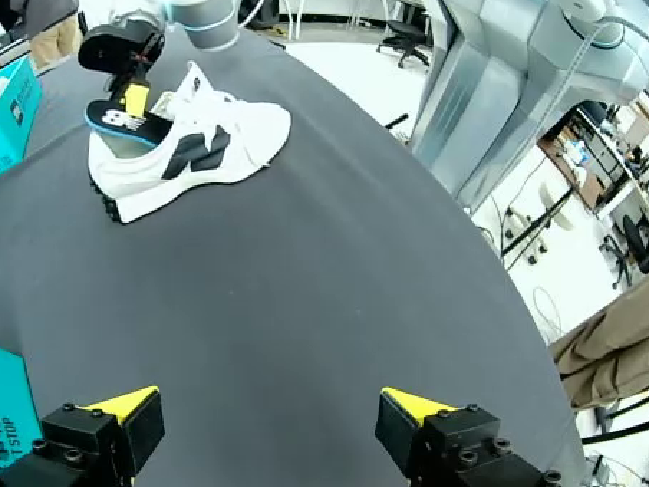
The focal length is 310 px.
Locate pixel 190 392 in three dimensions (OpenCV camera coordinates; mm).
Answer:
(-125, 142, 243)

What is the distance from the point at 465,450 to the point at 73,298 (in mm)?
381

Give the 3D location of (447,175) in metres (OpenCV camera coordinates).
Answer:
(0.356, -0.198, 0.811)

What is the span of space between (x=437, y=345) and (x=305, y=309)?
0.540 feet

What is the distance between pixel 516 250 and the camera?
1.580 m

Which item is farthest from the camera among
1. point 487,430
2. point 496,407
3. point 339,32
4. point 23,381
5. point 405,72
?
point 339,32

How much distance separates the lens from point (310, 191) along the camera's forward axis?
410 mm

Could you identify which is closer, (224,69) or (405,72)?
(224,69)

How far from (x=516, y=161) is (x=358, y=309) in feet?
2.303

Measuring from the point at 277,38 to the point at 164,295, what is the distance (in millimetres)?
3203

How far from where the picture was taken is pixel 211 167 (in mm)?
361

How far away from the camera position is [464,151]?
28.79 inches

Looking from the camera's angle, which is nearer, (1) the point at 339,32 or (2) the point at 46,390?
(2) the point at 46,390

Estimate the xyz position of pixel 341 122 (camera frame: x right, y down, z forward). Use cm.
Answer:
(3.6, -21.8, 52.1)

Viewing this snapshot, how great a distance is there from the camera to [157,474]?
0.619 feet

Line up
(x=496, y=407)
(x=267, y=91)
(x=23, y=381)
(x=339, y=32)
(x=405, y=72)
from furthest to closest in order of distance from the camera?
(x=339, y=32) > (x=405, y=72) > (x=267, y=91) > (x=496, y=407) > (x=23, y=381)

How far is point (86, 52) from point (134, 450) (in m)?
0.442

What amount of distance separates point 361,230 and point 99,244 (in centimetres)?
33.5

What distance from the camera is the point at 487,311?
37.3cm

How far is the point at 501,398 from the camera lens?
0.309 meters

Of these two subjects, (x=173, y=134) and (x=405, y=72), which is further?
(x=405, y=72)

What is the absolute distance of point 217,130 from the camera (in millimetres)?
343

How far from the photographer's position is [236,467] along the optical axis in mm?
215
